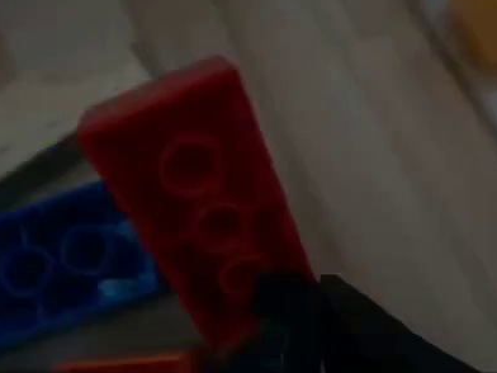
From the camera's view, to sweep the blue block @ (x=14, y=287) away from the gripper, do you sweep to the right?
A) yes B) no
B
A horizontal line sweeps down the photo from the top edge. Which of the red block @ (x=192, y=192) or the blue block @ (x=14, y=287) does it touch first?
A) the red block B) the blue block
A
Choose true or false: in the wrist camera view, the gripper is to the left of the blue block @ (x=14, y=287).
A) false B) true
A
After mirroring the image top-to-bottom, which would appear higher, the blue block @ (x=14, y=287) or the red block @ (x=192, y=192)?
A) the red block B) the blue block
B
